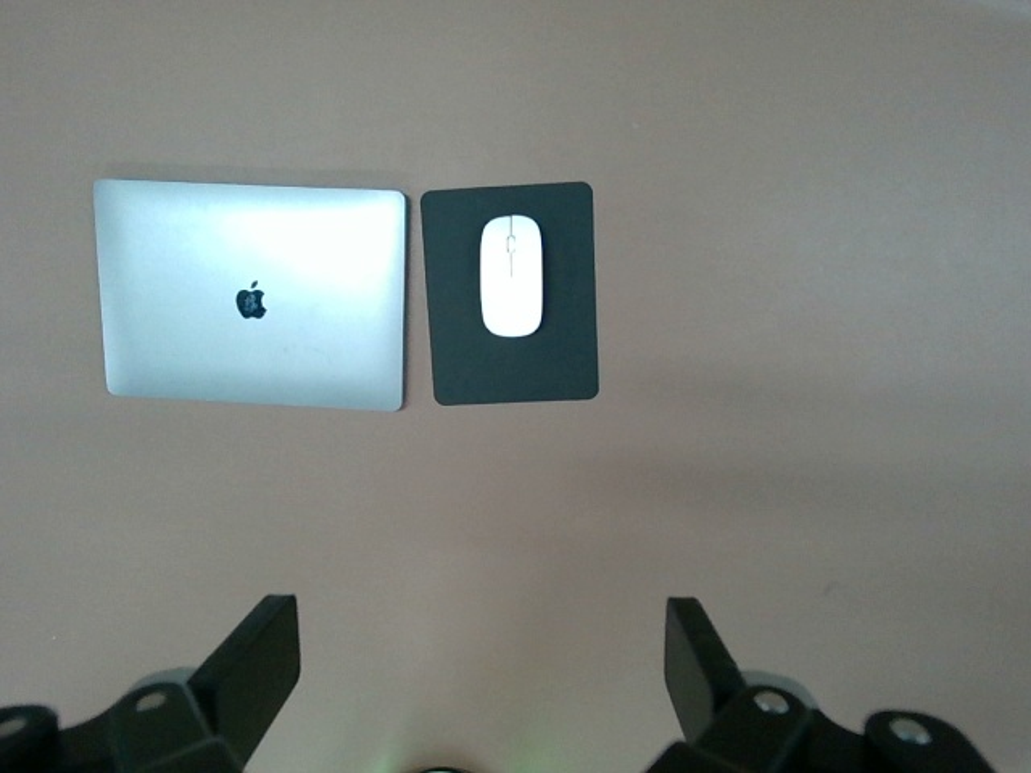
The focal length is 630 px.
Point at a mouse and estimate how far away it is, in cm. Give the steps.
Pixel: (509, 242)
Endpoints: (511, 214), (511, 337)
Span in pixels = 337 - 214 = 123 px
Physical span ≈ 11.5 cm
Depth = focal length × physical span / span in pixels = 630 × 11.5 / 123 = 58.9 cm
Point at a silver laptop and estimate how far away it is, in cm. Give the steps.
Pixel: (248, 293)
Endpoints: (99, 289), (404, 301)
Span in pixels = √((404 - 99)² + (301 - 289)²) = 305 px
Physical span ≈ 30.5 cm
Depth = focal length × physical span / span in pixels = 630 × 30.5 / 305 = 63.0 cm
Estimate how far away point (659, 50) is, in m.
0.566
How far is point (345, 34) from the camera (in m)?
0.572
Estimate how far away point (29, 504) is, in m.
0.658
